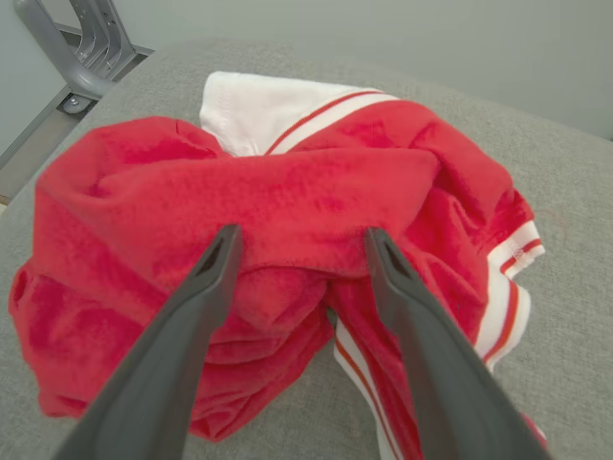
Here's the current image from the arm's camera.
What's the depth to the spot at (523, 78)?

415mm

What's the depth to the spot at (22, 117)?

436mm

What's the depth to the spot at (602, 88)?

414mm

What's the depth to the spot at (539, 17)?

340mm

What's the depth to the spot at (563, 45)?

365mm

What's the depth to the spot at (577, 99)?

434mm

